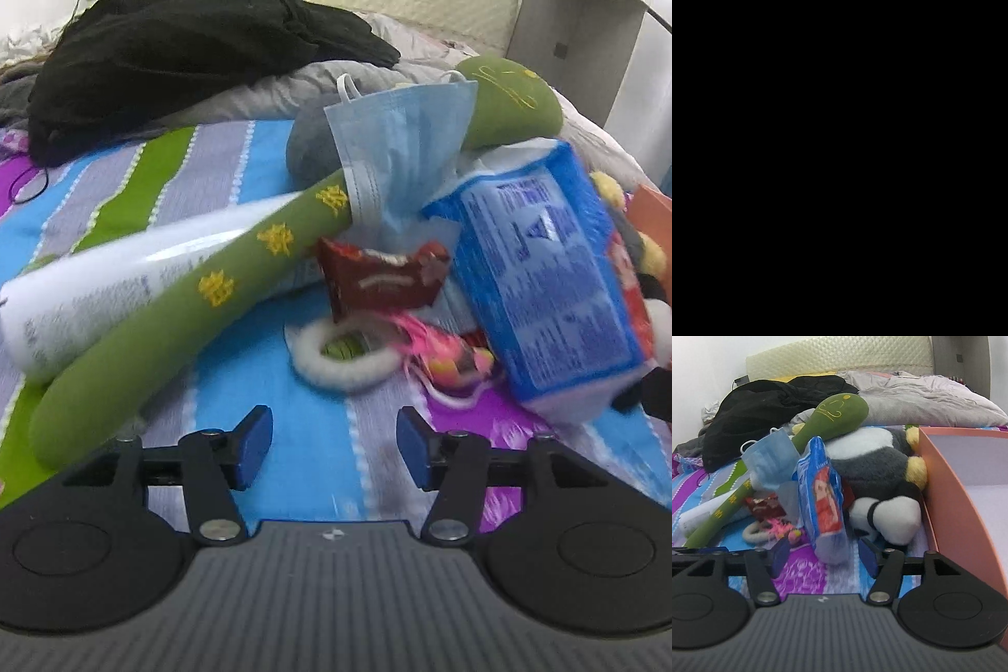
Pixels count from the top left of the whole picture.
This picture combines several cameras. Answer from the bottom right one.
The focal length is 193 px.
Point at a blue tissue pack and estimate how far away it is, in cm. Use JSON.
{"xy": [823, 501], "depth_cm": 19.7}
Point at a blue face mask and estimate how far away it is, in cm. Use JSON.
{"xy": [772, 460], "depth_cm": 29.0}
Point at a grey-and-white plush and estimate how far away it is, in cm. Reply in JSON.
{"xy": [875, 465], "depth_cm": 25.1}
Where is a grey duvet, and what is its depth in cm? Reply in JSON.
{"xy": [924, 400], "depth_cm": 48.5}
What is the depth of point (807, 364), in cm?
147.5
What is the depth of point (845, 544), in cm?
20.7
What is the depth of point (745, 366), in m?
1.54
